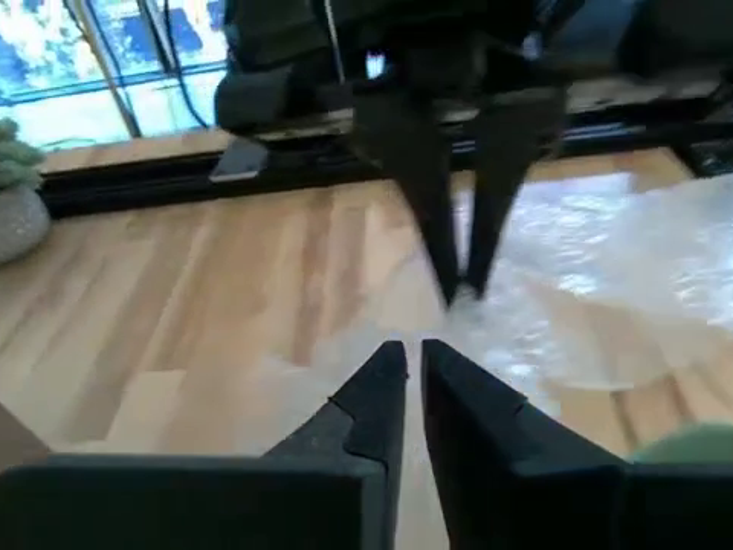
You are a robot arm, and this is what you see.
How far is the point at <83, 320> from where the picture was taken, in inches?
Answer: The point at <83, 320> lies at roughly 16.0 inches from the camera.
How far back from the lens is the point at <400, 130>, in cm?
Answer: Seen from the camera, the point at <400, 130> lies at a depth of 17.9 centimeters.
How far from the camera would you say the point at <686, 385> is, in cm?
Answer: Looking through the camera, the point at <686, 385> is about 28.2 centimeters away.
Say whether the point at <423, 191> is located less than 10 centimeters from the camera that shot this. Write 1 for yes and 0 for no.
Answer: 0
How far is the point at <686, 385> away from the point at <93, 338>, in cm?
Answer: The direct distance between the point at <686, 385> and the point at <93, 338> works out to 41.4 centimeters.
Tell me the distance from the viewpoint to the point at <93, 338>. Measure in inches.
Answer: From the viewpoint of this photo, the point at <93, 338> is 15.3 inches away.
